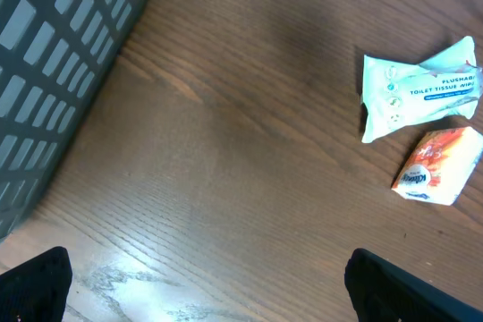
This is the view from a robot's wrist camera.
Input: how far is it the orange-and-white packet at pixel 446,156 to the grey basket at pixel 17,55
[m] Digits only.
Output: 0.348
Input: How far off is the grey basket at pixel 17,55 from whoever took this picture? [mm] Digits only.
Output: 163
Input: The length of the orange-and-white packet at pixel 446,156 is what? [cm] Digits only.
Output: 7.5
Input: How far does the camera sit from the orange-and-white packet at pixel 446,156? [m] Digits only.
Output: 0.265
